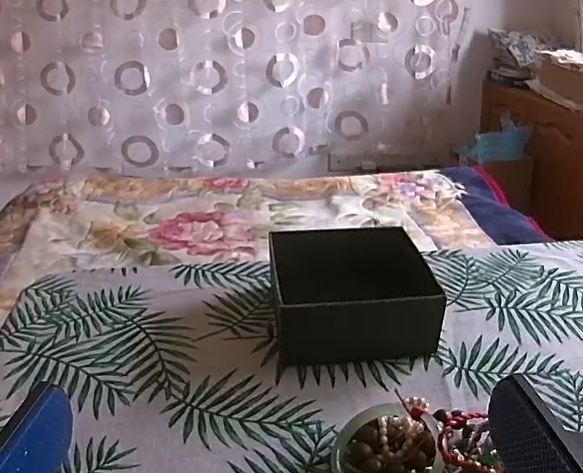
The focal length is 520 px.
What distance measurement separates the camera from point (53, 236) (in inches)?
46.25

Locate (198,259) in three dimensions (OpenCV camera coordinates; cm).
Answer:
(-20.6, 5.1, 113.6)

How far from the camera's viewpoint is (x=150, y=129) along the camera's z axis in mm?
2157

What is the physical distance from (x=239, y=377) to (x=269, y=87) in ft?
6.37

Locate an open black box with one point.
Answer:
[355,292]

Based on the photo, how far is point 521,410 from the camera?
0.10 metres

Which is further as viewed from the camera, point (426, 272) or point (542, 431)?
point (426, 272)

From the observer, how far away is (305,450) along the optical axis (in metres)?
0.32

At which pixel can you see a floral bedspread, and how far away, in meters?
[197,220], 1.356 meters

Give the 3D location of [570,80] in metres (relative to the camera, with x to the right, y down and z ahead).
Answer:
(1.063, -0.591, 1.713)

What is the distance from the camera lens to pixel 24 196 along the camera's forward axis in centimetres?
139.9

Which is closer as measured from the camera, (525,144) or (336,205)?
(336,205)

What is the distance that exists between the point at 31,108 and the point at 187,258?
4.562 ft

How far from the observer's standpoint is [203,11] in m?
2.00

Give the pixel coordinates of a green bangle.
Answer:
(389, 457)

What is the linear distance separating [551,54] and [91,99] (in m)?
1.91

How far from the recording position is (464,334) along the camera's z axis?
428mm

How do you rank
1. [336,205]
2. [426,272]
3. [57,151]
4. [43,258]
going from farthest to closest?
[57,151]
[336,205]
[43,258]
[426,272]

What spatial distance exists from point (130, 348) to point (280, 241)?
16.6 centimetres

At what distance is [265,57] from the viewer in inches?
83.50
